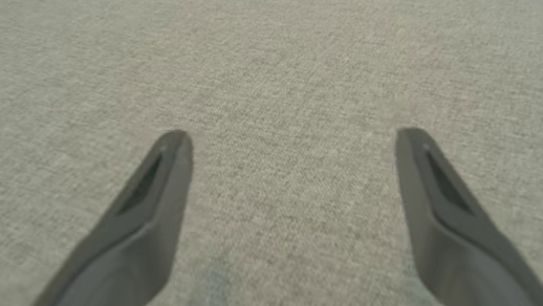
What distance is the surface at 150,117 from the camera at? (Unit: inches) 6.7
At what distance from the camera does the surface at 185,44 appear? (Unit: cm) 20.8
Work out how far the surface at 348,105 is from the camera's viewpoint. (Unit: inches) 6.4
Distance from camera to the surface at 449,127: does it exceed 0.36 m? no
